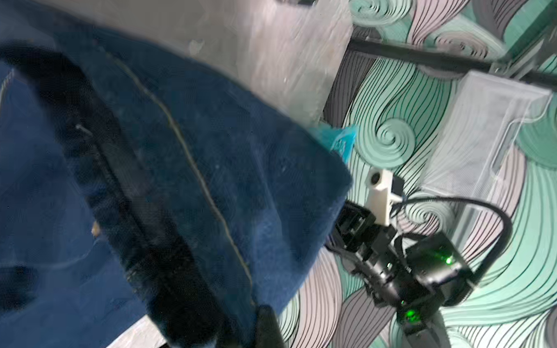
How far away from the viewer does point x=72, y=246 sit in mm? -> Maybe 199 mm.
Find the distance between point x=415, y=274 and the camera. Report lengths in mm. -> The depth is 422 mm.
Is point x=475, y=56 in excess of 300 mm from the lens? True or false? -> True.
